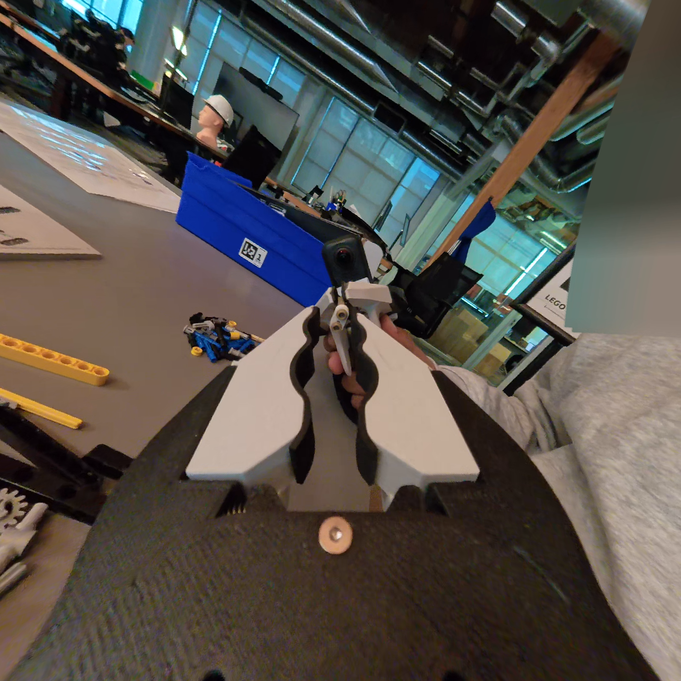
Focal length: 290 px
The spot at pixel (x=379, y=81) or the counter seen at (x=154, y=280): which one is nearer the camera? The counter seen at (x=154, y=280)
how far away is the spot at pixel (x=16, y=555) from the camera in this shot About 9.5 centimeters
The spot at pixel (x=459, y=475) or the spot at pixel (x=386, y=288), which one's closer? The spot at pixel (x=459, y=475)
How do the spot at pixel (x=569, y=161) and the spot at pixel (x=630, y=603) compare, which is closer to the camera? The spot at pixel (x=630, y=603)
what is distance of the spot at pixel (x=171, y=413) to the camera About 17.5 centimeters
